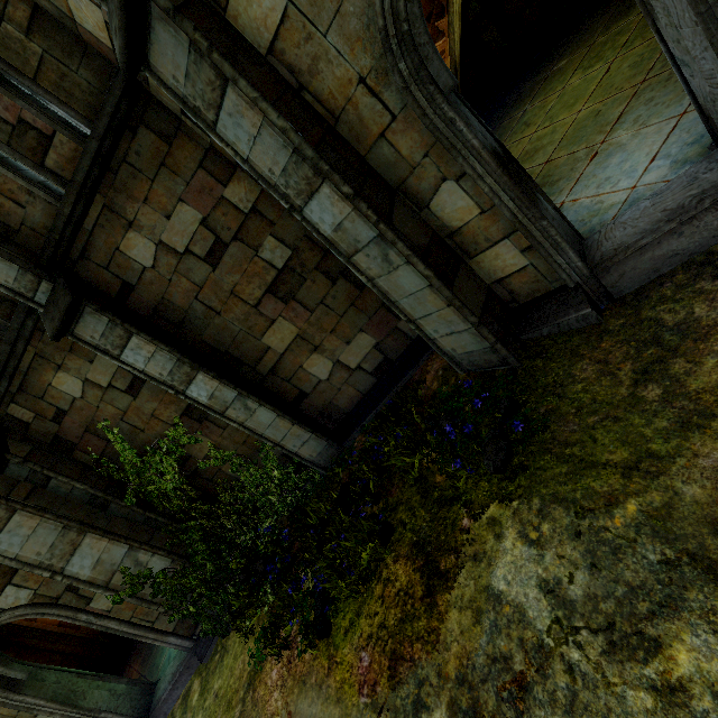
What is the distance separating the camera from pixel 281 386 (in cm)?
688

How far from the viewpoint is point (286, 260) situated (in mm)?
5898

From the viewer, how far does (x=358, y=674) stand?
4.09 metres

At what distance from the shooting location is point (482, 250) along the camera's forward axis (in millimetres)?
4375

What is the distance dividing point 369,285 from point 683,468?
3.56 meters

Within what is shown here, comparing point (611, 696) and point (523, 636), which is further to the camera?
point (523, 636)

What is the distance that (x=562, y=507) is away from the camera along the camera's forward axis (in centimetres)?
328

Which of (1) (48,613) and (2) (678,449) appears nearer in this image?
(2) (678,449)

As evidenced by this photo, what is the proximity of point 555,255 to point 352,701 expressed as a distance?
546cm

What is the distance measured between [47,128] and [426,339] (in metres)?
6.02

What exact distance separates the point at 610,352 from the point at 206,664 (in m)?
9.30

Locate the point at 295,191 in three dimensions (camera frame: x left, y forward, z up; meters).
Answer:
(0.71, 4.00, 1.87)

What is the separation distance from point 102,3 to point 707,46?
5.33 m

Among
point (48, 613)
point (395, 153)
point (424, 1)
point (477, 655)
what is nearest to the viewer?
point (477, 655)

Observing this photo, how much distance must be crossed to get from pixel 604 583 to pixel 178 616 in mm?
7145

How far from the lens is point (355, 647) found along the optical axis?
14.2ft

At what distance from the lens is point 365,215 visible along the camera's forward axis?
377 cm

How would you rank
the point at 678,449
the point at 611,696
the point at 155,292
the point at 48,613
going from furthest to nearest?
the point at 48,613 → the point at 155,292 → the point at 678,449 → the point at 611,696

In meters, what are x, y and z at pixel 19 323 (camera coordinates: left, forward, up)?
(5.63, 5.96, 0.59)

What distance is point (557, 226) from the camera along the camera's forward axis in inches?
161

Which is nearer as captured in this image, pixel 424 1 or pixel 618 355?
pixel 618 355

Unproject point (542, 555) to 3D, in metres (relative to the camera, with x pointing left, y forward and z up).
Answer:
(-1.63, 3.20, -1.75)

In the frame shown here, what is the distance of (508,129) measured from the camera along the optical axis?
892 cm
